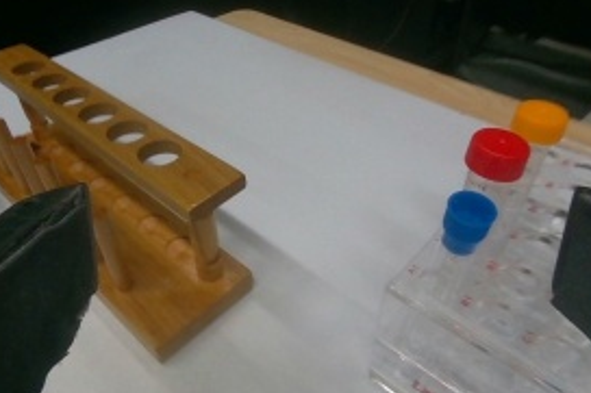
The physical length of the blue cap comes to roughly 22 millimetres.
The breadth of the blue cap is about 15 millimetres.
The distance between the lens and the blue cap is 157 millimetres.
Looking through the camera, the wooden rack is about 222 millimetres away.
